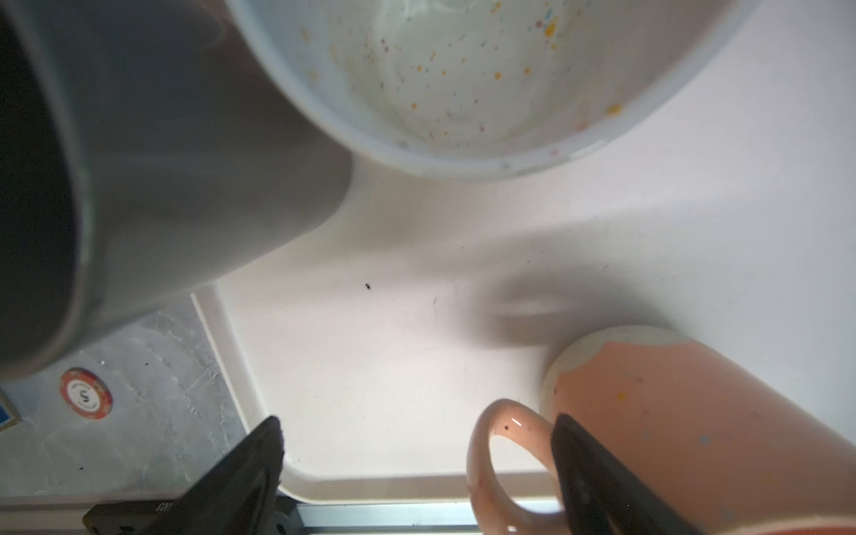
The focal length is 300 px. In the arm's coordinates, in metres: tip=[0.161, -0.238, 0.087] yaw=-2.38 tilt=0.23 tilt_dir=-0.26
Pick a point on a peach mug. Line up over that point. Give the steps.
Peach mug: at (729, 431)
Where the gripper would land: (430, 323)
Offset right in the picture: about 0.090 m
Offset up in the picture: about 0.008 m (as if seen from straight overhead; perspective puts the point's pixel below the landing spot)
Picture right, in the arm's axes = (cos(yaw), sin(yaw)) = (cos(-2.38), sin(-2.38)) = (-0.724, -0.690)
Picture up, in the arm's axes = (-sin(yaw), cos(yaw)) = (0.690, -0.724)
Move = offset right * picture right + offset up * picture up = 0.090 * (-0.724, -0.690) + 0.008 * (0.690, -0.724) = (-0.060, -0.068) m
Target = tip + move = (0.161, -0.238) + (-0.060, -0.068) = (0.101, -0.306) m
Length of the move = sqrt((-0.060)^2 + (-0.068)^2) = 0.091 m
Lined up before moving (within 0.02 m)? 0.091 >= 0.02, so no
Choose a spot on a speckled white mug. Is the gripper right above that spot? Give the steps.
Speckled white mug: at (474, 90)
Where the gripper would land: (430, 323)
Offset right in the picture: about 0.018 m
Offset up in the picture: about 0.107 m
Picture right, in the arm's axes = (cos(yaw), sin(yaw)) = (cos(-2.38), sin(-2.38)) = (-0.724, -0.690)
Picture up, in the arm's axes = (-sin(yaw), cos(yaw)) = (0.690, -0.724)
Move = offset right * picture right + offset up * picture up = 0.018 * (-0.724, -0.690) + 0.107 * (0.690, -0.724) = (0.061, -0.090) m
Target = tip + move = (0.161, -0.238) + (0.061, -0.090) = (0.222, -0.328) m
Length of the move = sqrt(0.061^2 + (-0.090)^2) = 0.109 m
Lined up (within 0.02 m)? 0.109 >= 0.02, so no
